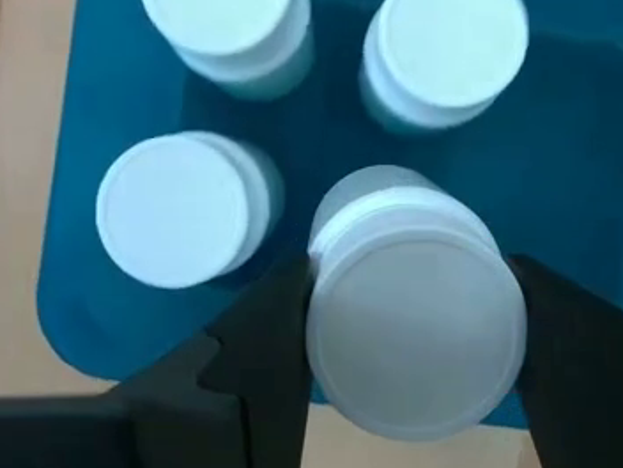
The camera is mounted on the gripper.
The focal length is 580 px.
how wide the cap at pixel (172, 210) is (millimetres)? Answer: approximately 35 mm
